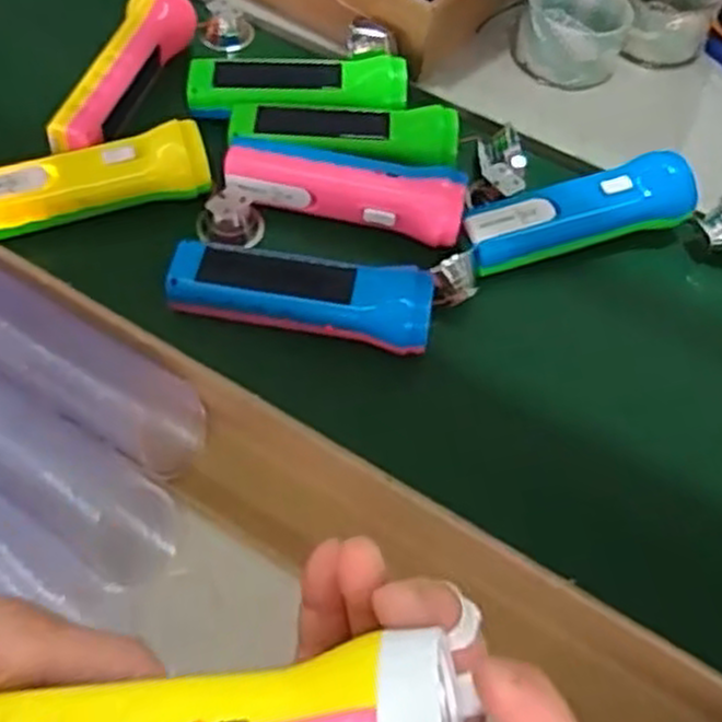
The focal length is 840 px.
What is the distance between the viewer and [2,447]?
43.0cm

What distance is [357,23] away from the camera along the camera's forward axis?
0.60 metres

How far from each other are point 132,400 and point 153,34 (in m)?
0.29

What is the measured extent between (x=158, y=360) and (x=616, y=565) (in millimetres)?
286

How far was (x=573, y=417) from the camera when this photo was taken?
52.9 centimetres

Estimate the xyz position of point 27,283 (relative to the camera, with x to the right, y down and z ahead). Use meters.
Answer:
(-0.185, -0.045, 0.453)

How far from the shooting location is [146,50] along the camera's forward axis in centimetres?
56.9

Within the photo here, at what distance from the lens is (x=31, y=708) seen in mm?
238

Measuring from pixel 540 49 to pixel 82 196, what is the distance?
1.202 feet

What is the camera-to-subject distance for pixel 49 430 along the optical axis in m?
0.44

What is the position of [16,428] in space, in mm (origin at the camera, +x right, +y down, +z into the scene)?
(-178, 32, 434)

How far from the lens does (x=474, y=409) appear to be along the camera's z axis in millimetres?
532

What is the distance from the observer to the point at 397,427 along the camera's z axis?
0.54m

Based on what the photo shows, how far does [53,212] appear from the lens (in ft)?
1.69

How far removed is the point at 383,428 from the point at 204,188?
7.60 inches

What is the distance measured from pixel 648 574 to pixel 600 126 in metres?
0.34

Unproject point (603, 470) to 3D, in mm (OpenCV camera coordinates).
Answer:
(140, 60, 518)
